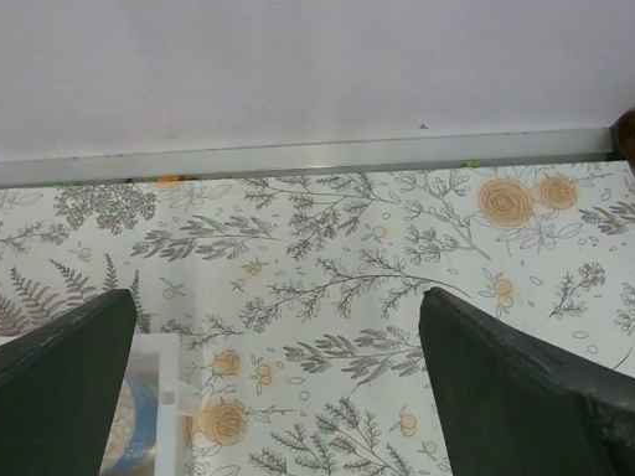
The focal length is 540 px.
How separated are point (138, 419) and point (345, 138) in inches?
10.46

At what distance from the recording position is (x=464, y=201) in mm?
412

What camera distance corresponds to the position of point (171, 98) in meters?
0.367

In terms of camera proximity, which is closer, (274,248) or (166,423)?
(166,423)

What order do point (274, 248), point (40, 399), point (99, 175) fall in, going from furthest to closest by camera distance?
point (99, 175), point (274, 248), point (40, 399)

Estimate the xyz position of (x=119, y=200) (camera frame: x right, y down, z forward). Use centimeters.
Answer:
(-15.5, -3.0, 40.7)

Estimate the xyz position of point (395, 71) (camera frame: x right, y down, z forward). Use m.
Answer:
(0.051, -0.111, 0.361)

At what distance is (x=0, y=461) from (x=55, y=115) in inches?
13.90

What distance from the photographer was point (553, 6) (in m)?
0.314

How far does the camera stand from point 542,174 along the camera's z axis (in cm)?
42.1

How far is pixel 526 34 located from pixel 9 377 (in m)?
0.342

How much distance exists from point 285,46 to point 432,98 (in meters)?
0.123

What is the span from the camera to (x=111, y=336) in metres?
0.128

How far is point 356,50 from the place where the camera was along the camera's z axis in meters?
0.337

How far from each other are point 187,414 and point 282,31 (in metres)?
0.241

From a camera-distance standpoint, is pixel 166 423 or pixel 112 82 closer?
pixel 166 423

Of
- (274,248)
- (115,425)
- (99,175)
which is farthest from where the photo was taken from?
(99,175)

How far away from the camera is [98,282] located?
385 mm

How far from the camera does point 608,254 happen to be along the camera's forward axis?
1.311 ft

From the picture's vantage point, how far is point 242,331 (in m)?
0.375

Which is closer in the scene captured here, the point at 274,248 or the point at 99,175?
the point at 274,248

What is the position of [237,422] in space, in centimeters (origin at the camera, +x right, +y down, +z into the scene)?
(-5.4, 12.2, 35.4)

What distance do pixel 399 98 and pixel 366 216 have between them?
8.9cm
